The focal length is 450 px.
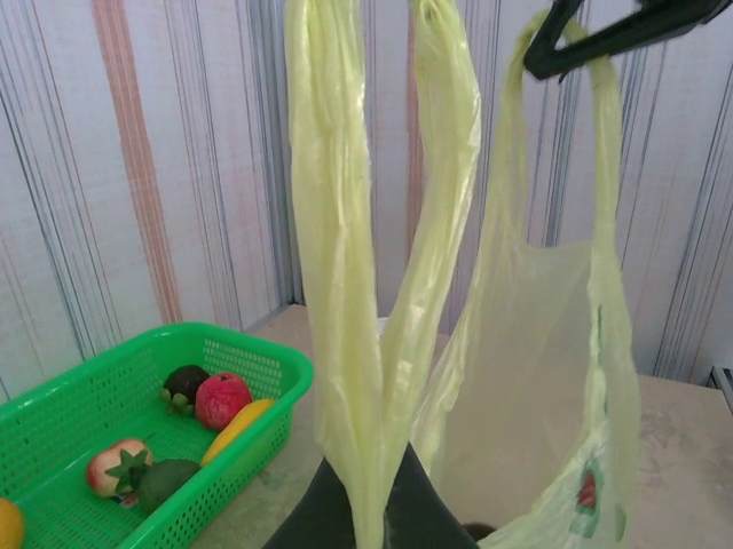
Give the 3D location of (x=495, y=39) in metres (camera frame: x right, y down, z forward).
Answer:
(0.193, -0.336, 0.641)

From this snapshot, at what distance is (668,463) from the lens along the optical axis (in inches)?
19.36

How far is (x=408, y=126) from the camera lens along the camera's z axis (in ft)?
2.42

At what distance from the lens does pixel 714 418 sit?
1.829 ft

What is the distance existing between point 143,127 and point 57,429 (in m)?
0.39

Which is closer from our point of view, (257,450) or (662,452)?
(257,450)

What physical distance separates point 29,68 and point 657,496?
78.9cm

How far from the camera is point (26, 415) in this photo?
469 mm

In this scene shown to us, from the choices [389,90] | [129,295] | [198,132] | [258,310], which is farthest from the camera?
[258,310]

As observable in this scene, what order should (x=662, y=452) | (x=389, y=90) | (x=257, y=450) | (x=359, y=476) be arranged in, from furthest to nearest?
(x=389, y=90)
(x=662, y=452)
(x=257, y=450)
(x=359, y=476)

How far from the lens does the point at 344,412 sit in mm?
80

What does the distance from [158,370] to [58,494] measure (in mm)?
175

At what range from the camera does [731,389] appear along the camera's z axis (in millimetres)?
606

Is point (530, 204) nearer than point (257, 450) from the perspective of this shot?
No

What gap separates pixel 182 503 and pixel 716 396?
666 mm

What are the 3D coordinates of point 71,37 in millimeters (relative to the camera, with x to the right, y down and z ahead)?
(-325, -263, 494)

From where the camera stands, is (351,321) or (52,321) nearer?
(351,321)

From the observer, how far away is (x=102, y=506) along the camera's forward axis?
1.484ft

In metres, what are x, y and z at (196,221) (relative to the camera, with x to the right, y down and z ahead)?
(-0.259, -0.079, 0.697)

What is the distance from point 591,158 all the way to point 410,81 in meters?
0.30

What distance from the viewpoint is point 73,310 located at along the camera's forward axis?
0.54m

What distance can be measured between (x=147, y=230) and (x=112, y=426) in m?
0.26

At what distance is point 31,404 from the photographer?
474mm
